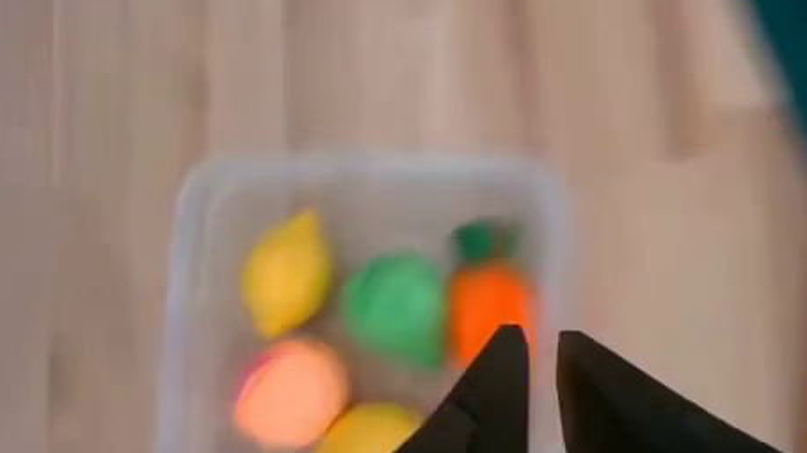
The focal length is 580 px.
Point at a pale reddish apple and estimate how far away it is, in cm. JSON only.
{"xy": [290, 386], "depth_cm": 25.5}
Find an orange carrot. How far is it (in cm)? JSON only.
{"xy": [484, 308], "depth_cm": 26.4}
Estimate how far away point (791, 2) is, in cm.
30.7
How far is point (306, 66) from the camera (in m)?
0.318
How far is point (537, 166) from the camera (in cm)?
30.7
